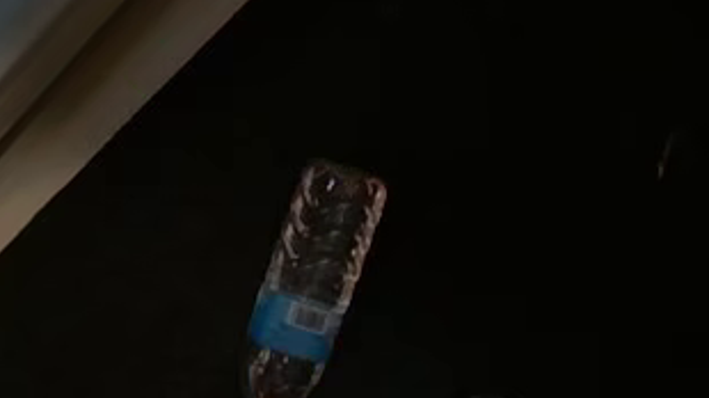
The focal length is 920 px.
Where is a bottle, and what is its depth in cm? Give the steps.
Position in the image: (307, 298)
Opposite edges: (260, 291), (342, 320)
Size in pixels = sqrt((342 - 260)**2 + (320 - 291)**2) = 87 px
Real size ~ 5.9 cm
Distance = focal length * real size / size in pixels = 920 * 5.9 / 87 = 62.4 cm
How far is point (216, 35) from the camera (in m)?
0.661
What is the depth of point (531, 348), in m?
0.627
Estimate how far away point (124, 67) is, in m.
0.677
